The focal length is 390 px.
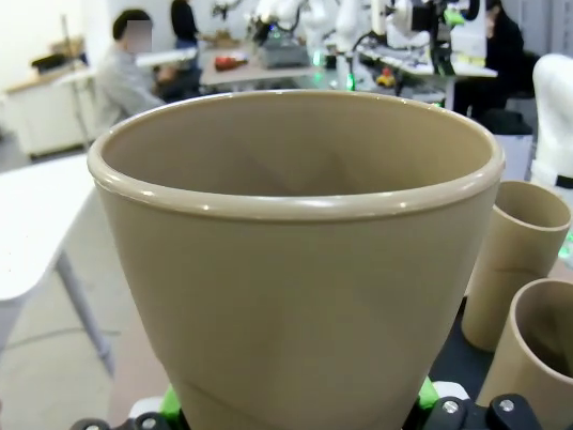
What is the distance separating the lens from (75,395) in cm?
120.4

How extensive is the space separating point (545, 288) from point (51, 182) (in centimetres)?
93.8

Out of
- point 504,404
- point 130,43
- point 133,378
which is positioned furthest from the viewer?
point 130,43

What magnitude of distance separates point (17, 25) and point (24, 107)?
1.23 metres

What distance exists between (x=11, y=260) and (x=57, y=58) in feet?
12.63

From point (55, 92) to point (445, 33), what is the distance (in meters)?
3.39

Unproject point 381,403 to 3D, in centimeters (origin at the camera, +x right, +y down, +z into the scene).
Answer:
(2.1, 4.0, 7.5)

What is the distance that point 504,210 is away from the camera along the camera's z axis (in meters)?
0.33

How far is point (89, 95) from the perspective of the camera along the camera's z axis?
280.4 centimetres

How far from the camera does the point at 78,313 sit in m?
0.81

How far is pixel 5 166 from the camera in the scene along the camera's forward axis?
3225 millimetres

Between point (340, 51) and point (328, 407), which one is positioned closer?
point (328, 407)

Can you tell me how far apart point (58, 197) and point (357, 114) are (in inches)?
31.41

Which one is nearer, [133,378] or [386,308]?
[386,308]

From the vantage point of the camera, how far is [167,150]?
10.0cm

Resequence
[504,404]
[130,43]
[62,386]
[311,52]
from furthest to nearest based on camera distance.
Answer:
[311,52] > [130,43] > [62,386] > [504,404]

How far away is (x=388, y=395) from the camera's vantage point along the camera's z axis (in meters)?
0.07

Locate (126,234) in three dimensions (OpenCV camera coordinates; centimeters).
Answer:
(-2.6, 0.3, 6.0)

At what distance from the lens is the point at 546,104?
61.3 cm

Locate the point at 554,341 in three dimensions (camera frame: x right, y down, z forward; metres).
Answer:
(0.193, 0.088, 0.222)

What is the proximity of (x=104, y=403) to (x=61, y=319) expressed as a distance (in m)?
0.56

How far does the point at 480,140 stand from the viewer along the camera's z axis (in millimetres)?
80

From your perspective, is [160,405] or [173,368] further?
[160,405]
